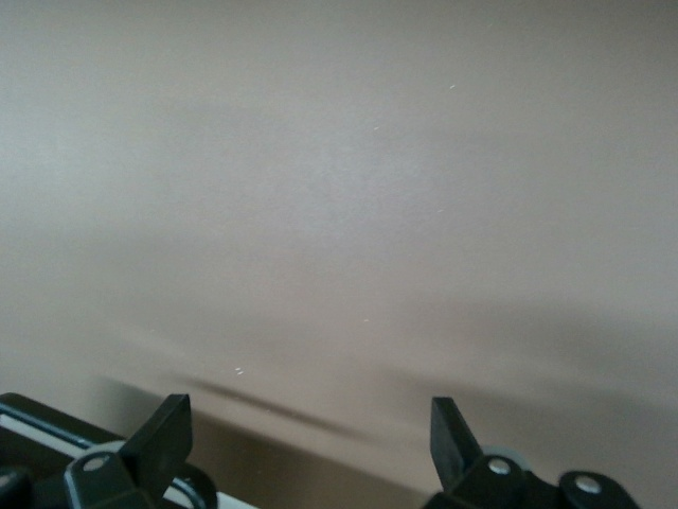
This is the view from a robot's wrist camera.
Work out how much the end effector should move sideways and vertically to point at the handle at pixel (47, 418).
16.4 cm to the left and 4.5 cm down should do it.
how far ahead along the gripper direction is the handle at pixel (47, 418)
Something like 7.4 cm.
